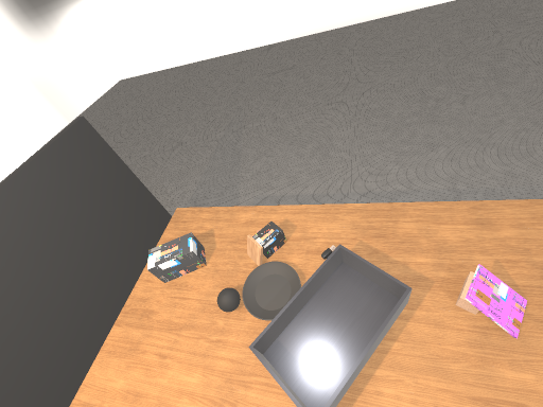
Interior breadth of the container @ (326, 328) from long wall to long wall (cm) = 15.6
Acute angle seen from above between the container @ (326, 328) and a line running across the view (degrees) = 44
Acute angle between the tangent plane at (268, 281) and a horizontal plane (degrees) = 1
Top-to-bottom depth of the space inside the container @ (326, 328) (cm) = 6.8
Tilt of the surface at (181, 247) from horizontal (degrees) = 0
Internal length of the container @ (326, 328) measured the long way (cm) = 28.1
